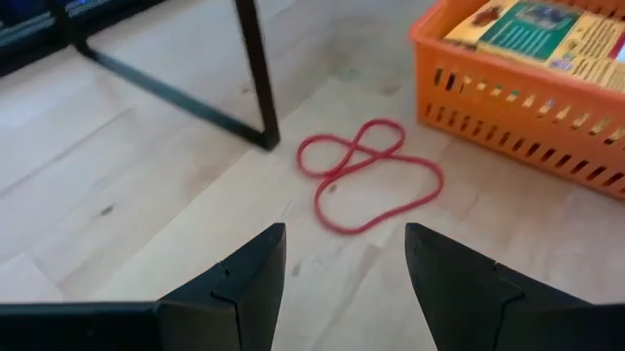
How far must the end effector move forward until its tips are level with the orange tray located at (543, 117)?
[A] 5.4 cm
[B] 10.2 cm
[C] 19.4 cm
[A]
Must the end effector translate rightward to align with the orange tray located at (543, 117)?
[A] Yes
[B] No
[A]
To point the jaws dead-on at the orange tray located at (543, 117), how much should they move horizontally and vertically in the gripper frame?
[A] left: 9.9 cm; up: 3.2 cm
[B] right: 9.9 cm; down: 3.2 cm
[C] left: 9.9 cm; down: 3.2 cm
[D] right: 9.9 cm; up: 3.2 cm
[D]
